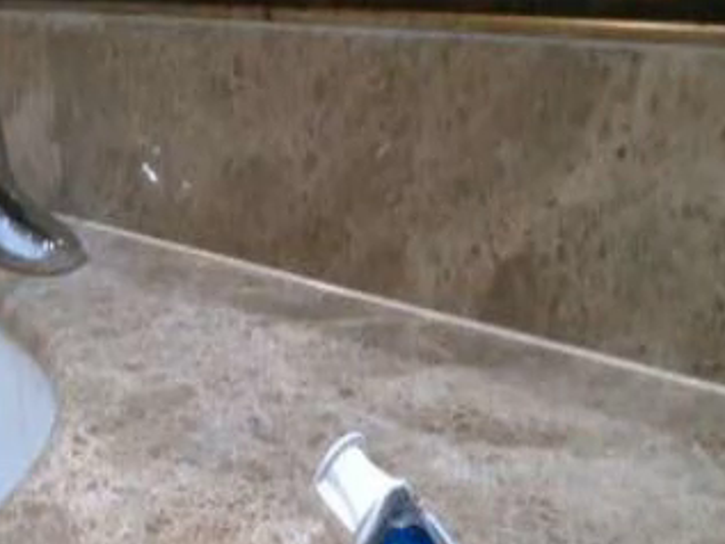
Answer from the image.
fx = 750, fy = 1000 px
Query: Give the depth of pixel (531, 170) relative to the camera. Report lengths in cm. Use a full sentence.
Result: The distance between the lens and pixel (531, 170) is 41 cm.
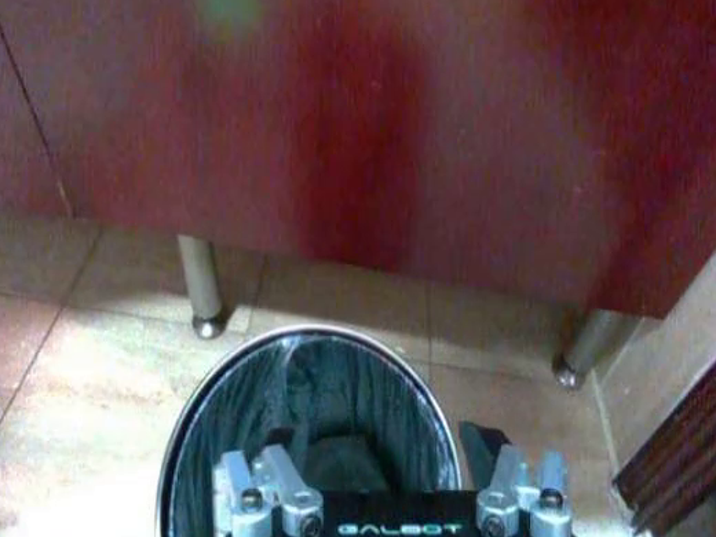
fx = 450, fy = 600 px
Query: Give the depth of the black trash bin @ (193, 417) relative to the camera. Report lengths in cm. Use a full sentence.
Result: The distance between the lens and the black trash bin @ (193, 417) is 37 cm.
